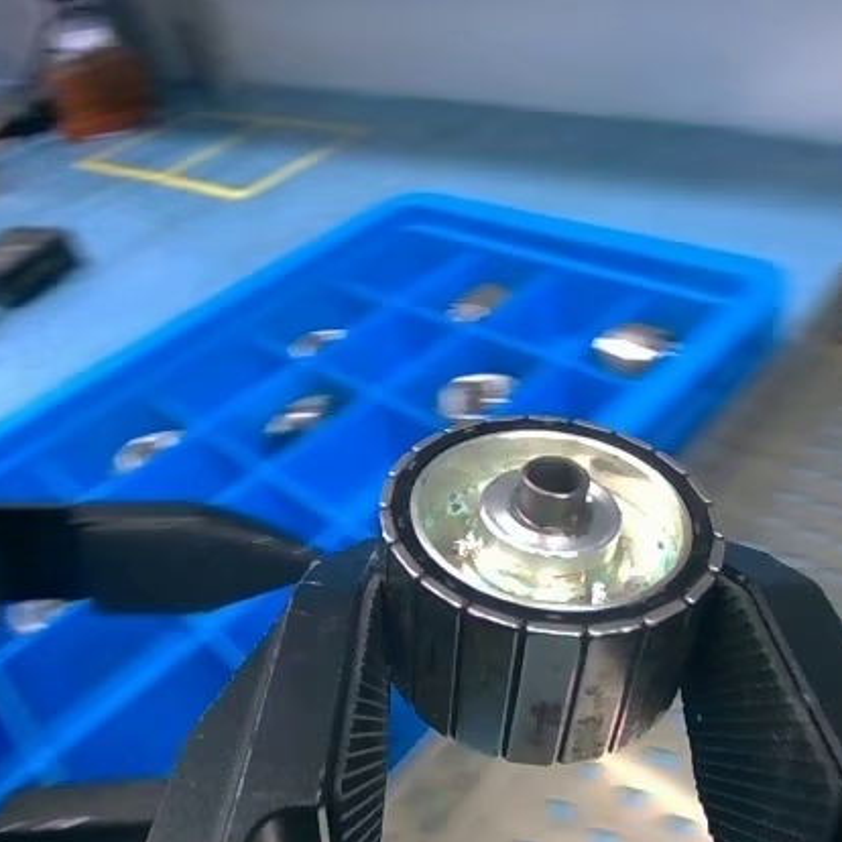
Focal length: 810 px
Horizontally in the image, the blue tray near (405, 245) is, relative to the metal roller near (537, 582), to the left.
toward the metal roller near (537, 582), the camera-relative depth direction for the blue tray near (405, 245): closer
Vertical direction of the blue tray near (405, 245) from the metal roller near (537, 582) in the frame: up
